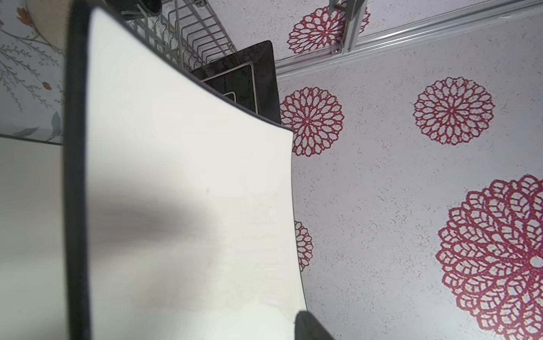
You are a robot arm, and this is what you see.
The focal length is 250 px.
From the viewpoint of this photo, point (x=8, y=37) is 0.203 m away.
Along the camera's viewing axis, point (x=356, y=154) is 0.819 m out.
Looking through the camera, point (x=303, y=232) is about 0.818 m away.
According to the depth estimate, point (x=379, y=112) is 0.822 m from the camera.
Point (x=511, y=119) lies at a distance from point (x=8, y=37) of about 1.020 m.
